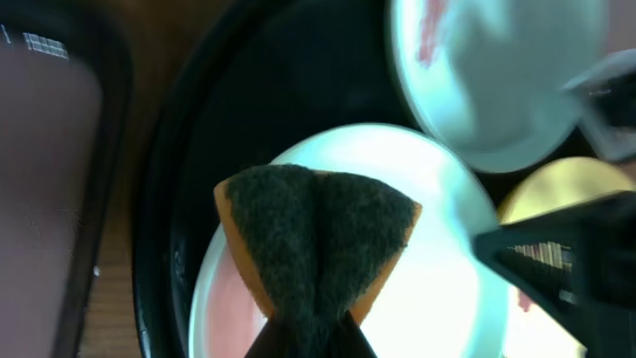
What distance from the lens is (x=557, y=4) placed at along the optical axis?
273mm

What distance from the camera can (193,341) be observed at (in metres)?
0.159

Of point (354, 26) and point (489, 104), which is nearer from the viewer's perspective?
point (354, 26)

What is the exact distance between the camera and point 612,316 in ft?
0.503

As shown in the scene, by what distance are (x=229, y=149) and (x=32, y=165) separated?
7.7 cm

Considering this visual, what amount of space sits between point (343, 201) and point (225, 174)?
0.272ft

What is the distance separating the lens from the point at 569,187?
0.286 metres

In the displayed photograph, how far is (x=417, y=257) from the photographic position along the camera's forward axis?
22.8 cm

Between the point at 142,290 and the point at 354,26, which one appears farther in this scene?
the point at 354,26

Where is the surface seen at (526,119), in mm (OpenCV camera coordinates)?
(151, -43, 277)

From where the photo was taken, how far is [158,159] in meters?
0.149

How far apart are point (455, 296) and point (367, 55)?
0.158 m

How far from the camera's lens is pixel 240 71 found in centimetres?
18.3

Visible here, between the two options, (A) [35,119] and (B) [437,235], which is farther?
(B) [437,235]

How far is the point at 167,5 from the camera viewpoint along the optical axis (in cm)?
17.1

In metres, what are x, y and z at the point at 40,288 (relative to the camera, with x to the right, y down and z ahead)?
(-0.103, 0.041, 0.137)

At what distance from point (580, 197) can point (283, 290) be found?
0.289m

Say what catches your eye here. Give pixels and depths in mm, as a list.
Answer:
- sponge (315, 239): 105 mm
